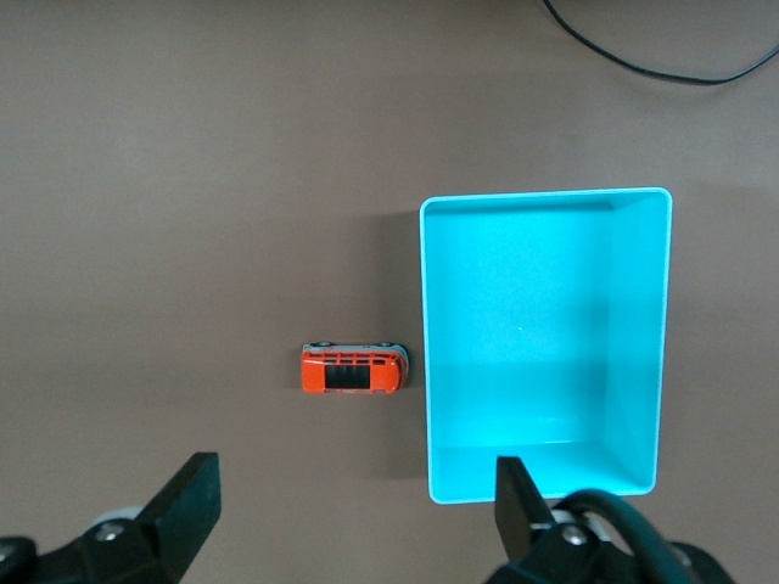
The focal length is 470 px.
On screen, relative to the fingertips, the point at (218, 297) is higher.
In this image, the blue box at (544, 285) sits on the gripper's right.
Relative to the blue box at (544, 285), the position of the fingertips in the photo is lower.
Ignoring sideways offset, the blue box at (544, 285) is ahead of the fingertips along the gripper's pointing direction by 15.6in.
